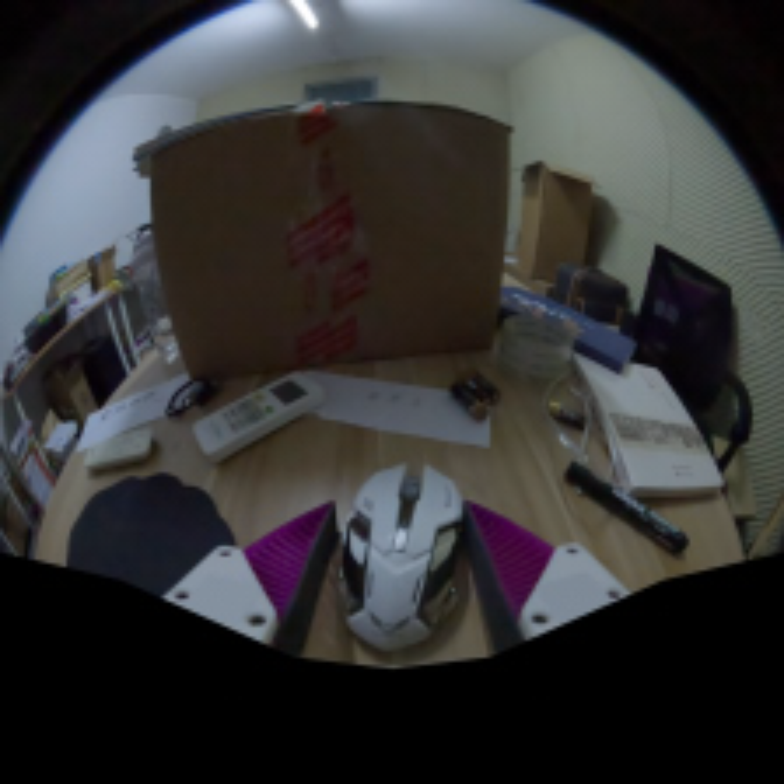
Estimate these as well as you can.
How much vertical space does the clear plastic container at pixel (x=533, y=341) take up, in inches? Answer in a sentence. Its top is 2.0 in up.
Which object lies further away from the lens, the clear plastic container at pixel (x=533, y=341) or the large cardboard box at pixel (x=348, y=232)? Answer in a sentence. The clear plastic container sits farther back.
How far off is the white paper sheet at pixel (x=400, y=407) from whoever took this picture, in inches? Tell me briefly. Depth: 11.9 in.
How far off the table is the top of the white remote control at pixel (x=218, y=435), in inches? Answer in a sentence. It reaches 0.7 in.
